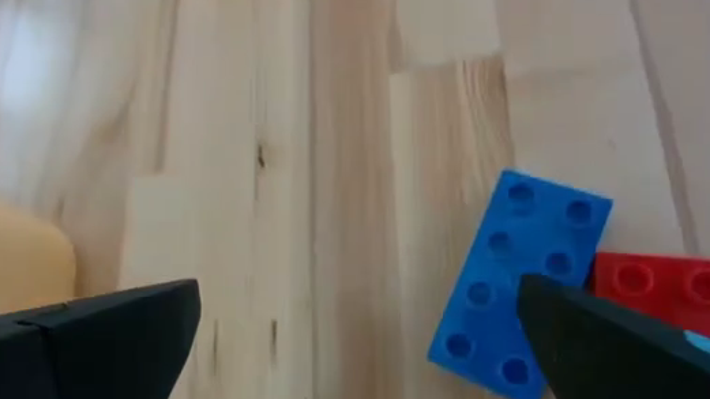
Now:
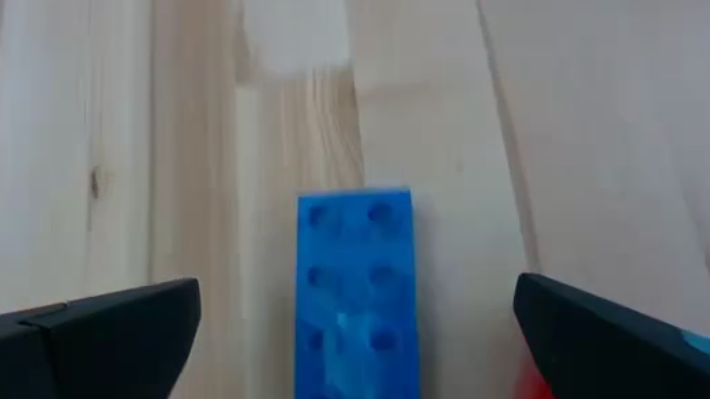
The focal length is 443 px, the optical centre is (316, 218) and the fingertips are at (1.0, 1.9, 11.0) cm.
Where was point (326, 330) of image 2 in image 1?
[490, 285]
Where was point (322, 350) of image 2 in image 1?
[476, 302]
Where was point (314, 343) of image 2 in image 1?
[470, 293]
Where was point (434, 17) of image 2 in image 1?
[582, 9]
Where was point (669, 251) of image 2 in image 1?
out of view
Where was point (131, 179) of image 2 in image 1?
[294, 154]
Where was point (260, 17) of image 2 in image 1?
[412, 13]
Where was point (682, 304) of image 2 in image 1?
out of view
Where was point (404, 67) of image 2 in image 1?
[553, 55]
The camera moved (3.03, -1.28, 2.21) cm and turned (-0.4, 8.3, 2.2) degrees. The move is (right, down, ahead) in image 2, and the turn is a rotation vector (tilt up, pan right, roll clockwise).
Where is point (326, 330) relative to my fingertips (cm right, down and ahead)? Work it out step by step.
Match in image 1: (490, 285)
Lens distortion: small
Without the rotation = (490, 285) rotated by (0.4, -8.3, -2.2) degrees = (422, 274)
Parallax in x = 422 - 326 = 96 px
Pixels from centre = 422 - 316 = 106 px
Depth = (focal length × move right - pixels from centre × move ahead) / parallax = (443 × 3.03 - 106 × 2.21) / 96 = (1342.29 - 234.26) / 96 = 1108.03 / 96 = 11.5 cm
Right of the camera = (x - centre x) × depth / focal length = (326 - 316) × 11.5 / 443 = 0.3 cm
Down from the camera = (y - centre y) × depth / focal length = (330 - 218) × 11.5 / 443 = 2.9 cm
From the fingertips = (right, down, depth) - fingertips = (0.3, 2.9, 11.5) - (1.0, 1.9, 11.0) = (-0.7, 1.0, 0.5) cm
Would closing now pinch that exact spot? maybe
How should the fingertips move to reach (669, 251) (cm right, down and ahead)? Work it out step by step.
Match in image 1: out of view, so can't triangulate
Depth by eye ≈ 11.6 cm
Right of the camera ≈ 9.4 cm
Down from the camera ≈ 0.9 cm
From the fingertips = (right, down, depth) - fingertips = (9.4, 0.9, 11.6) - (1.0, 1.9, 11.0) = (8.4, -1.0, 0.6) cm
Would closing now pinch that exact spot? no
